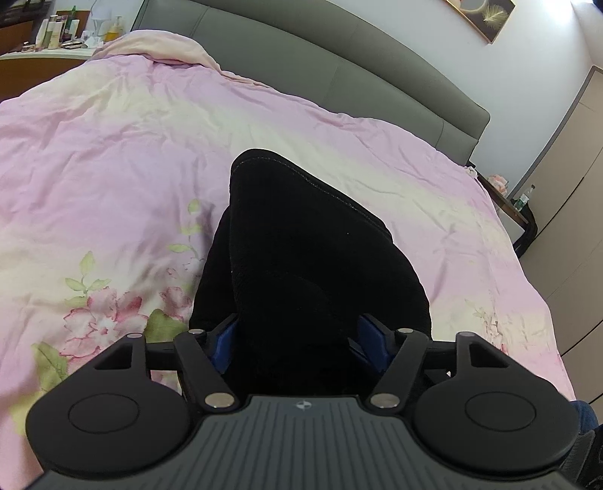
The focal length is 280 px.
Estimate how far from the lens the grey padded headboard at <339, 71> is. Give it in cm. Approximately 105.8 centimeters
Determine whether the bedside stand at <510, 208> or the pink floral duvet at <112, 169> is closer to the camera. The pink floral duvet
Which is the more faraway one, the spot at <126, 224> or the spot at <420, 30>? The spot at <420, 30>
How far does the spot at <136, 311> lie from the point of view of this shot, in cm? Approximately 20.6 centimeters
